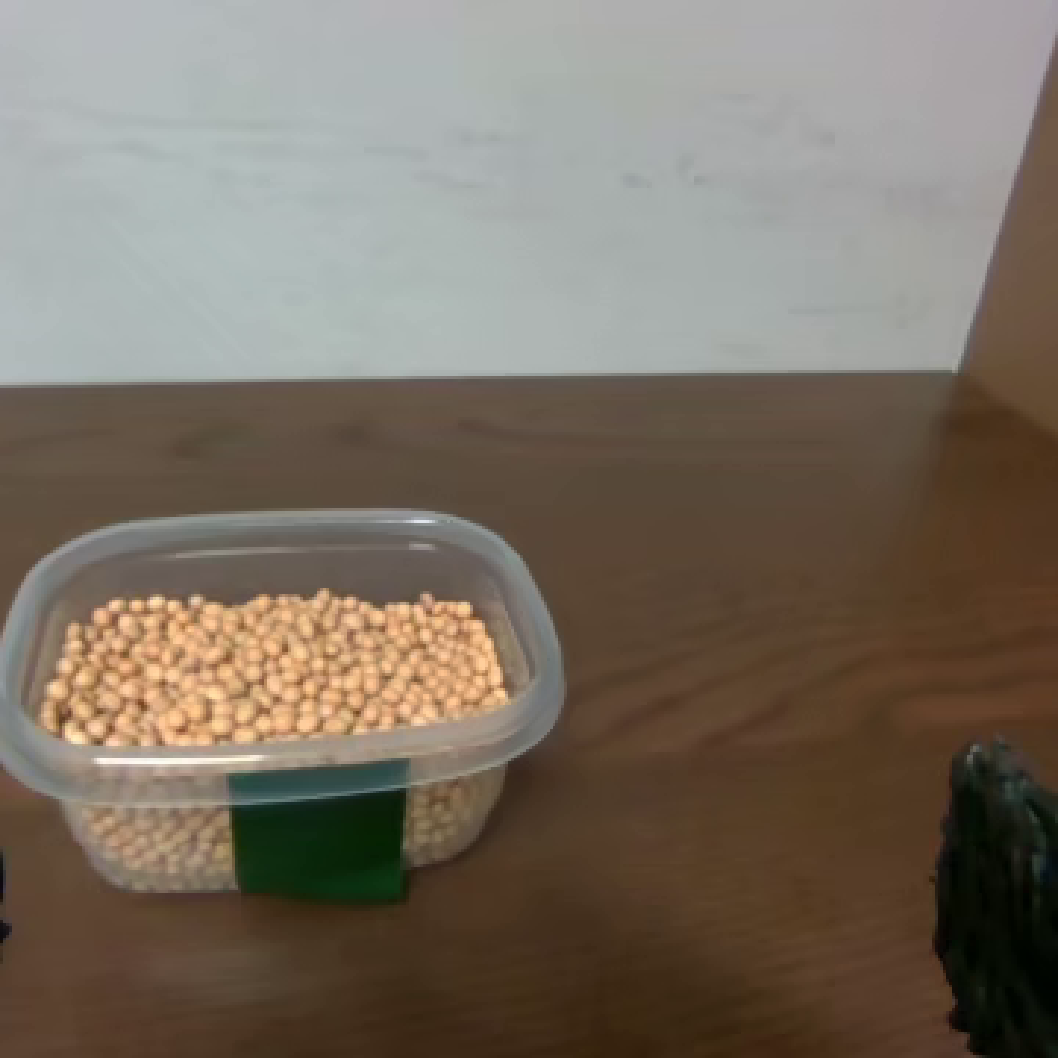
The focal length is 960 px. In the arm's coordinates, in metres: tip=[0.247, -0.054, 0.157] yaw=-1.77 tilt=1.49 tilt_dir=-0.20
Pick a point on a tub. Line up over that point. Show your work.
Tub: pixel (277, 792)
Where the gripper would land: below the image
Offset right in the image ≈ -0.039 m
Offset up in the image ≈ 0.108 m
Image right, in the arm's axes = (cos(yaw), sin(yaw)) = (cos(-1.77), sin(-1.77)) = (-0.198, -0.980)
Image up, in the arm's axes = (-sin(yaw), cos(yaw)) = (0.980, -0.198)
Move = offset right × image right + offset up × image up = -0.039 × (-0.198, -0.980) + 0.108 × (0.980, -0.198) = (0.114, 0.017) m
Goal = tip + move = (0.247, -0.054) + (0.114, 0.017) = (0.361, -0.037) m
Length of the move = √(0.114² + 0.017²) = 0.115 m
Lined up to begin with (within 0.02 m)? 0.115 ≥ 0.02, so no
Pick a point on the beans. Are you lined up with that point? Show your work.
Beans: pixel (265, 662)
Where the gripper would land: below the image
Offset right in the image ≈ -0.052 m
Offset up in the image ≈ 0.160 m
Image right, in the arm's axes = (cos(yaw), sin(yaw)) = (cos(-1.77), sin(-1.77)) = (-0.198, -0.980)
Image up, in the arm's axes = (-sin(yaw), cos(yaw)) = (0.980, -0.198)
Move = offset right × image right + offset up × image up = -0.052 × (-0.198, -0.980) + 0.160 × (0.980, -0.198) = (0.167, 0.019) m
Goal = tip + move = (0.247, -0.054) + (0.167, 0.019) = (0.414, -0.035) m
Length of the move = √(0.167² + 0.019²) = 0.168 m
Lined up (within 0.02 m)? 0.168 ≥ 0.02, so no
